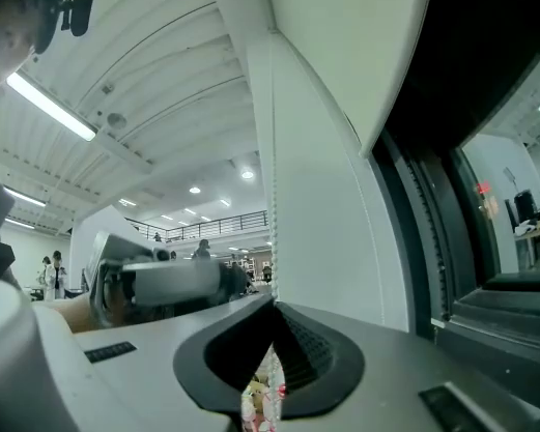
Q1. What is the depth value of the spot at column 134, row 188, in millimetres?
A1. about 2060 millimetres

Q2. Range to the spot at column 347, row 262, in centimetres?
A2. about 26.1 centimetres

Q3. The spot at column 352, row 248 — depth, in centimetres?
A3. about 26.6 centimetres

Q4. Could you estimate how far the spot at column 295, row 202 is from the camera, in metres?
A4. about 0.311 metres

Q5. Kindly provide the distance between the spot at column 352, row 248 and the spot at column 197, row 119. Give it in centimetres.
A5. about 190.2 centimetres

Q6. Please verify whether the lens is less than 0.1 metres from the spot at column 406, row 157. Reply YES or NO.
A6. NO

